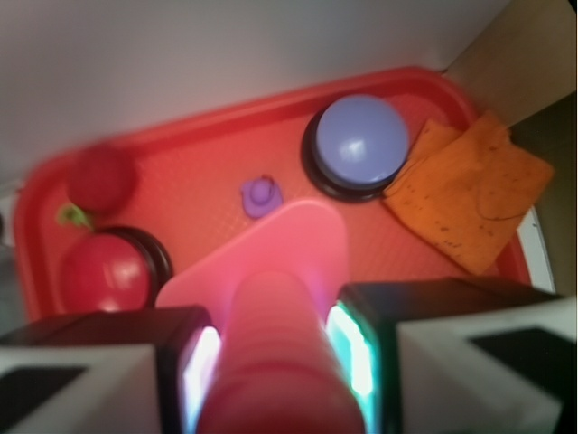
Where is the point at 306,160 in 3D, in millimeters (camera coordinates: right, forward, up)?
(26, 246, 50)

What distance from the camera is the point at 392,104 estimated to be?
0.266 m

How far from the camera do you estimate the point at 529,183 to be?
23.1 cm

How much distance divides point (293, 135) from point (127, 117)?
136mm

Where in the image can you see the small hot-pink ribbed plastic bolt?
[272,344]

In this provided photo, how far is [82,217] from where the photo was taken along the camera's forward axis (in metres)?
0.242

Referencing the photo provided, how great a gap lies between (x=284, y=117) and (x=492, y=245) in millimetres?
204

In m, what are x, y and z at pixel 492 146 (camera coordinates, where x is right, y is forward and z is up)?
(0.183, 0.238, 0.063)

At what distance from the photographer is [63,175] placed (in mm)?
250

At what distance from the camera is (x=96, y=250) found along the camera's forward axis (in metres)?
0.214

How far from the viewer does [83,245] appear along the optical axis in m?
0.217

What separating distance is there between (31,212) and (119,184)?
0.087 meters

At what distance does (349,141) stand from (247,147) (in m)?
0.086

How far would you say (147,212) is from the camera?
24.6 cm

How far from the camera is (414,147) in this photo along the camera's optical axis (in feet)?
0.805
